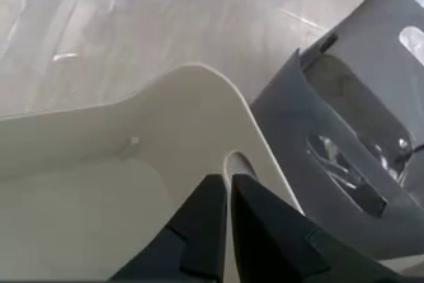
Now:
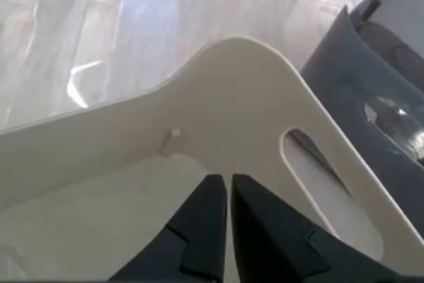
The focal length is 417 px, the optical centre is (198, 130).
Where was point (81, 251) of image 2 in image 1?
[34, 236]
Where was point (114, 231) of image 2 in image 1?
[67, 221]
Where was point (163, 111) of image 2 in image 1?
[125, 120]
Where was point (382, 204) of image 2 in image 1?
hidden
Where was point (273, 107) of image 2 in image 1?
[221, 131]
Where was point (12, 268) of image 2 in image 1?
out of view
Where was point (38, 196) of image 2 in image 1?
[1, 181]
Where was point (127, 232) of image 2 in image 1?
[78, 224]
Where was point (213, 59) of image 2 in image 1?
[174, 82]
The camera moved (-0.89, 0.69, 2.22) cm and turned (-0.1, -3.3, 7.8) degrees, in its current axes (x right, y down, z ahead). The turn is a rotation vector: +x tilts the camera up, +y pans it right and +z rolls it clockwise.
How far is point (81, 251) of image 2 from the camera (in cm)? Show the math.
In image 1: (34, 236)
Lens distortion: small
With the camera's turn undone = (34, 236) rotated by (0.1, 3.3, -7.8) degrees = (77, 252)
Parallax in x = 77 - 81 = -4 px, too small to triangulate
Depth ~ 17.6 cm
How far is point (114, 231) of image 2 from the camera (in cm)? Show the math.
In image 1: (67, 221)
Lens distortion: small
With the camera's turn undone = (67, 221) rotated by (0.1, 3.3, -7.8) degrees = (106, 234)
Parallax in x = 106 - 114 = -8 px, too small to triangulate
Depth ~ 18.6 cm
